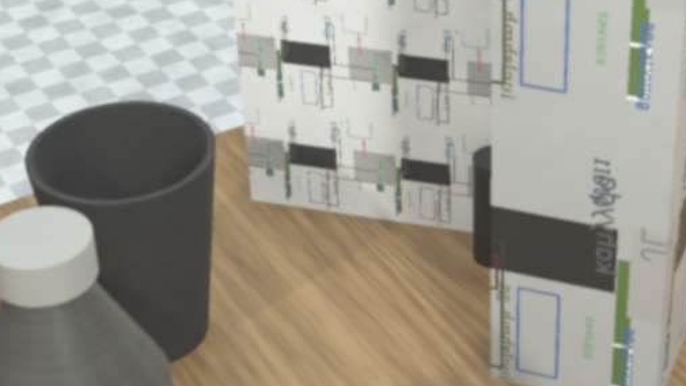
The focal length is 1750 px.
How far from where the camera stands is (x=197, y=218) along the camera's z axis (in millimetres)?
688

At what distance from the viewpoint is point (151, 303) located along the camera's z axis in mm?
698

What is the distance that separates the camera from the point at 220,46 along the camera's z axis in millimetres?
2707

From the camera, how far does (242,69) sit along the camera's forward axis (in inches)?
30.65

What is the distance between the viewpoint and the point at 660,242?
0.636 m

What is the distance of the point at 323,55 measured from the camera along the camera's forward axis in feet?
2.495

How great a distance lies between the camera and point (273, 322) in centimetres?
74.3

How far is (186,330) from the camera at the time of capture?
0.719 metres

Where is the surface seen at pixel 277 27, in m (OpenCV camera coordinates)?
(-0.028, -0.071, 0.760)

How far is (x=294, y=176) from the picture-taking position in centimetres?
80.3

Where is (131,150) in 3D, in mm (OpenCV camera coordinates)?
(-88, -18, 730)

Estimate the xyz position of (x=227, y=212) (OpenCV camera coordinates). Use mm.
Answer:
(-54, 9, 812)

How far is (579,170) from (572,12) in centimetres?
6.4

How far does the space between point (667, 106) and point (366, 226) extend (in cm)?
22.4
